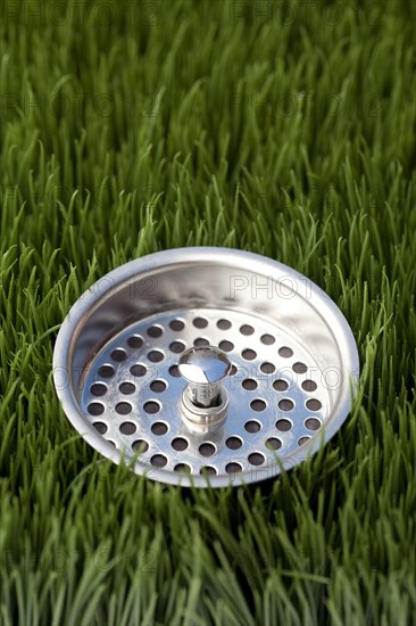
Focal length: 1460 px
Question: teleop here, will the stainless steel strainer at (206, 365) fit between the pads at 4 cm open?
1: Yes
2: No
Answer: 2: No

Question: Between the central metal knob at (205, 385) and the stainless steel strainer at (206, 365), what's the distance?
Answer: 0.5 cm

